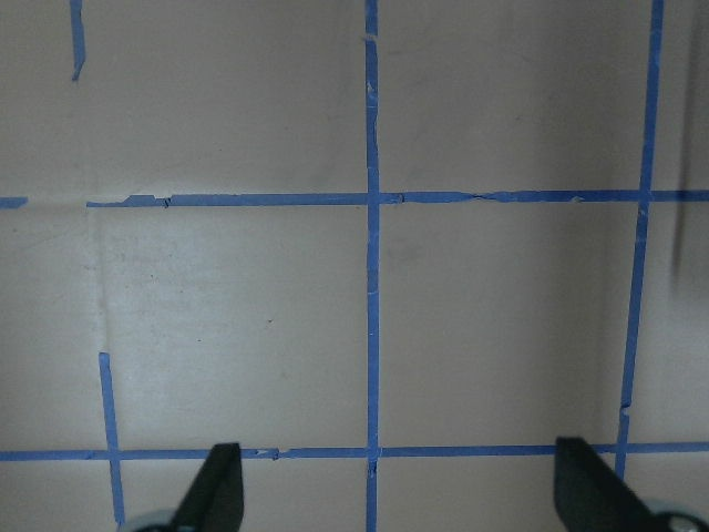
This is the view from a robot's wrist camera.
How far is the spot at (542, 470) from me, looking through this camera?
49.5 centimeters, roughly.
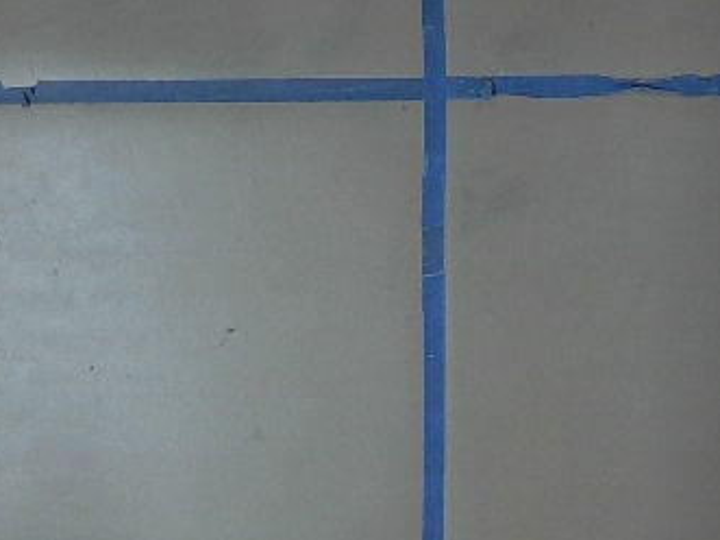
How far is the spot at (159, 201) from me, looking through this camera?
45.9 centimeters, roughly.
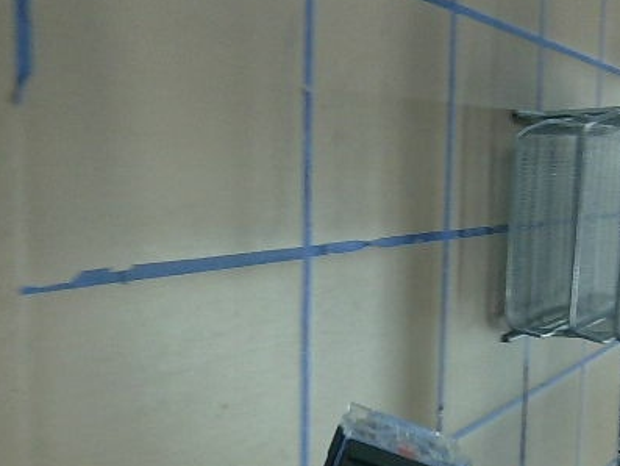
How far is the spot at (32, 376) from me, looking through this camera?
41.7 centimeters, roughly.
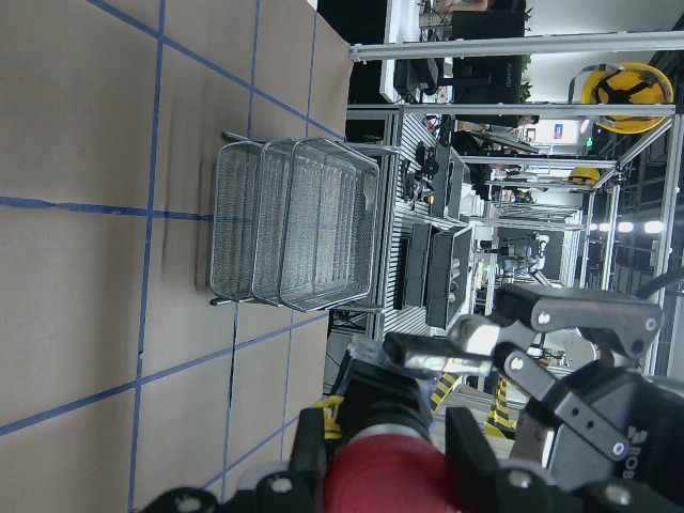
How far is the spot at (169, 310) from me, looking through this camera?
74.3 centimeters, roughly.
